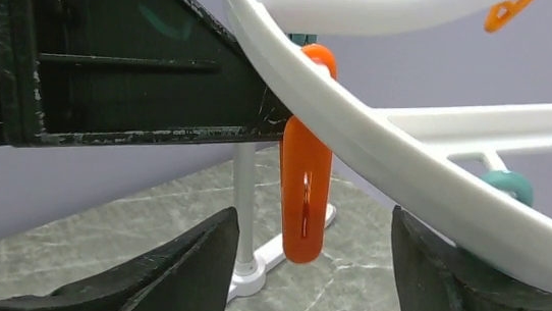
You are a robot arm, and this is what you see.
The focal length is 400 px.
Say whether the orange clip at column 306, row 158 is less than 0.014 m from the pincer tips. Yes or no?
no

